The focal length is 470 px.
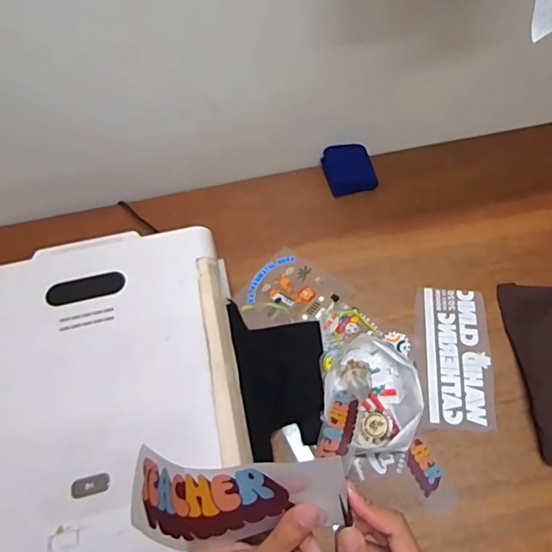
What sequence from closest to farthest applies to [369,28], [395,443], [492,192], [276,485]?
[276,485]
[395,443]
[369,28]
[492,192]

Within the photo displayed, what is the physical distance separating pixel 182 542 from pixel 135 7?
783mm

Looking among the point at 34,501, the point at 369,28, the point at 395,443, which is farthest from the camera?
the point at 369,28

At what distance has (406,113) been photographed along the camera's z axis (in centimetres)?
105.9

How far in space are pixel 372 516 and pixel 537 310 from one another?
0.717 meters

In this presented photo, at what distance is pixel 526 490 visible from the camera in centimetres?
72.4

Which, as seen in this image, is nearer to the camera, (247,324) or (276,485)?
(276,485)

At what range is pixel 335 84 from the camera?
39.53 inches

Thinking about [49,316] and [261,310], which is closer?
[49,316]

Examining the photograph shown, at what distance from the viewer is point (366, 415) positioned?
797mm

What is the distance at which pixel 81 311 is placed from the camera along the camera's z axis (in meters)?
0.777

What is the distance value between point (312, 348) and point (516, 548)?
46.1 centimetres

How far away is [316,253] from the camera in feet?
3.312

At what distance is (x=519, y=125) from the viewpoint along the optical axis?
110.0 cm

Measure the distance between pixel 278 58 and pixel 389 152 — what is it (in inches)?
13.59

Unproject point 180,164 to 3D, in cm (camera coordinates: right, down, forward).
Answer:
(-20.3, -24.4, 106.0)

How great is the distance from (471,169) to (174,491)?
3.225 feet

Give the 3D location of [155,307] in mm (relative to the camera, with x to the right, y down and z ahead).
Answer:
(-186, 51, 764)

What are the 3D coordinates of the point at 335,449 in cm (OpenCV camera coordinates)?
(9.9, 28.2, 74.9)

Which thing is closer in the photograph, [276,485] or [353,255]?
[276,485]

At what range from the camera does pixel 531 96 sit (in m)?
1.044

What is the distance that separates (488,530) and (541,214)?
2.226ft

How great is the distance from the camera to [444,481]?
0.747 metres
